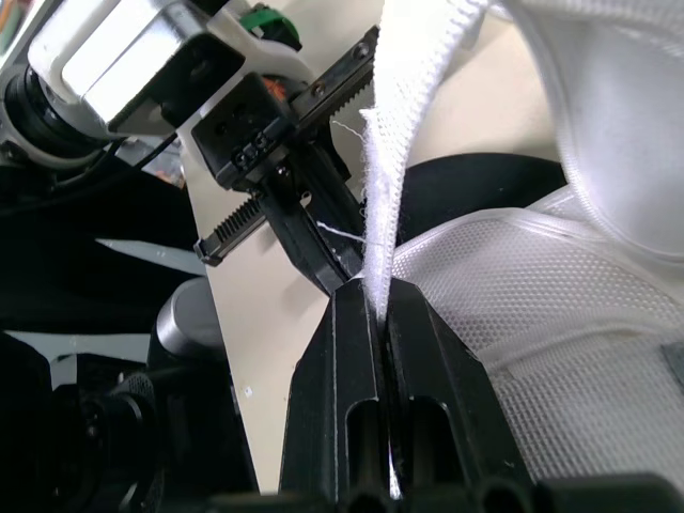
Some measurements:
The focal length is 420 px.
The camera sees the surface at (403, 451) at a depth of 6.3 cm.
The camera sees the surface at (264, 343) at a depth of 21.6 cm.
The camera sees the surface at (422, 439) at a depth of 6.0 cm.
The camera sees the surface at (65, 52) at a depth of 9.9 cm.
The camera sees the surface at (158, 394) at a depth of 35.4 cm.
The camera sees the surface at (553, 386) at a depth of 8.8 cm.
Seen from the camera, the surface at (230, 332) lies at a depth of 23.2 cm.
